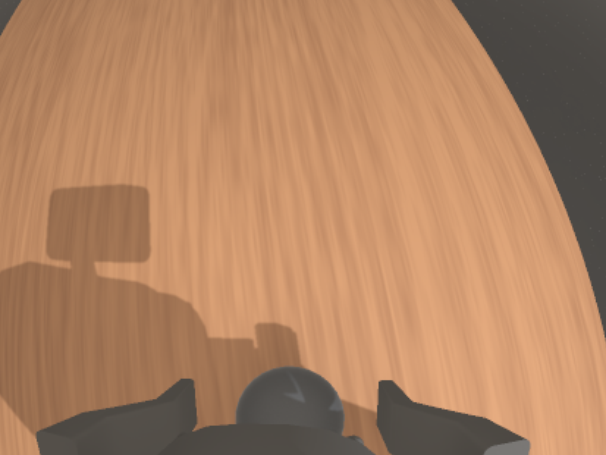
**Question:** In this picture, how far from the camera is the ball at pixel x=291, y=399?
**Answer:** approx. 16.0 centimeters

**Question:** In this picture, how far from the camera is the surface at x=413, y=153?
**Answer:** approx. 27.8 centimeters

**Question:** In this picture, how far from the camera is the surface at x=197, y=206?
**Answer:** approx. 25.9 centimeters

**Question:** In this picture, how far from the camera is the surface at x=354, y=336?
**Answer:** approx. 22.4 centimeters

